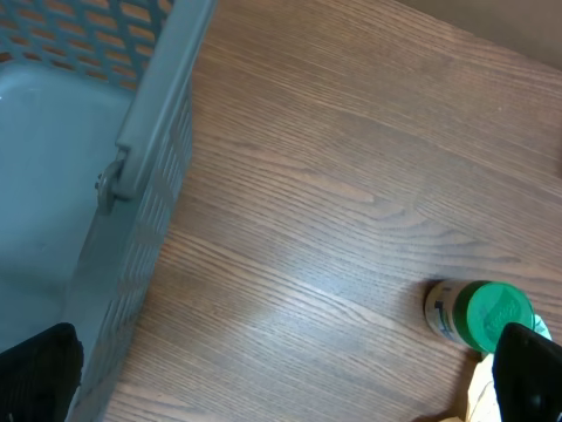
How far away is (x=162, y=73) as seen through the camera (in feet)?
0.496

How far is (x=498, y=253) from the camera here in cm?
44.9

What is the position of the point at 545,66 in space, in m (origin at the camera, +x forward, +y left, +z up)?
(0.498, -0.341, 0.187)

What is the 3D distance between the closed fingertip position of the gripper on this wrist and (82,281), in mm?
91

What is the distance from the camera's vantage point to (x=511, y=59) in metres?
0.495

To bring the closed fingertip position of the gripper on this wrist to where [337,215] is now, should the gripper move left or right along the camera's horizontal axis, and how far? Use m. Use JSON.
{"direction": "right", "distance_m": 0.069}

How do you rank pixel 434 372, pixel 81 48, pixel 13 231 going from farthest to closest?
pixel 434 372 > pixel 13 231 > pixel 81 48

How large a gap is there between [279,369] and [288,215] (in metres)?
0.167

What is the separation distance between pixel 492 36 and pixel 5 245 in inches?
24.65

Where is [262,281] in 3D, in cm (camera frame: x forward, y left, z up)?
(41.6, 2.0, -7.7)

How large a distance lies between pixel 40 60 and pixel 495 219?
1.770 ft

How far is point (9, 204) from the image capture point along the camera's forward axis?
1.280 ft

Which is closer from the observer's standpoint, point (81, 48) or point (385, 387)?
point (81, 48)

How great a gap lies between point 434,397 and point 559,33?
446mm

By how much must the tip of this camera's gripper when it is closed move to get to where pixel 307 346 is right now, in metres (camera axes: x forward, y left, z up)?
(0.315, -0.032, -0.112)

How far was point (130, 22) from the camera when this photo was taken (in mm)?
283

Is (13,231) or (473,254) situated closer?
(13,231)

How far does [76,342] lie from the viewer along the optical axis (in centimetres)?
9.1

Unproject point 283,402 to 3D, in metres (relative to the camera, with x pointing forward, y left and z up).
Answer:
(0.398, -0.003, -0.201)

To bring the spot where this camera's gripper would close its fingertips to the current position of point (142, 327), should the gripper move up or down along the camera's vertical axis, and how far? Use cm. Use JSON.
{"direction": "down", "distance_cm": 8.9}

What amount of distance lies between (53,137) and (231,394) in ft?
1.105

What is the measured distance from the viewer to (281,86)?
457mm

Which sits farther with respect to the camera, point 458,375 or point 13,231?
point 458,375

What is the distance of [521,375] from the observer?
79 millimetres

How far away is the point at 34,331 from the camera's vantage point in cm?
37.2

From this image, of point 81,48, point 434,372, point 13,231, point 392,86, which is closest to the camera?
point 81,48

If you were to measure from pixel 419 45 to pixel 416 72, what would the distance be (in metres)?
0.038
